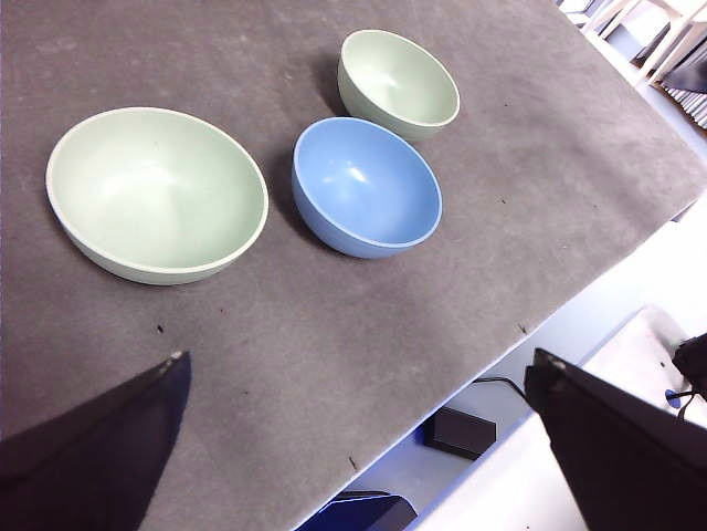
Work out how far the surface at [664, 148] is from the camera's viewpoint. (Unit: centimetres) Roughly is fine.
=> Roughly 84 cm from the viewpoint.
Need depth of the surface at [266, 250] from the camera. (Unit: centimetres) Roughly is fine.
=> Maybe 41 cm.
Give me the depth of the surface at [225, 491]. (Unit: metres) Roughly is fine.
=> Somewhere near 0.09 m.
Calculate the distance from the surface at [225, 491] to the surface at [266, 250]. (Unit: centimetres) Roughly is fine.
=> roughly 33 cm
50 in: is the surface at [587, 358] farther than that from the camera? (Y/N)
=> N
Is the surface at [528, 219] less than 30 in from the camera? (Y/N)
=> Y
